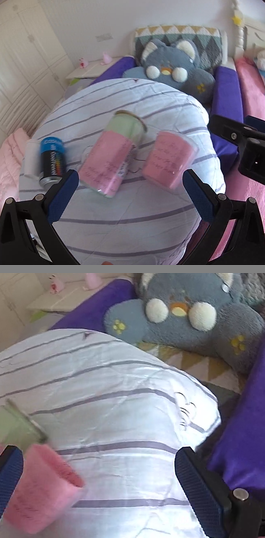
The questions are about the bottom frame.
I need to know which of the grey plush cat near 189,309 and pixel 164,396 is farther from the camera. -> the grey plush cat near 189,309
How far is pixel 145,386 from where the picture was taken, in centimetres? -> around 27.0 cm
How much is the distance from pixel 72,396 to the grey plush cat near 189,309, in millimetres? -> around 546 mm
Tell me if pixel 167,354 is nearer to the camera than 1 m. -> yes
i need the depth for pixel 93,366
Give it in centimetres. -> around 31.8 cm
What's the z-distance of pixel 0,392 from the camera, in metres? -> around 0.360 m
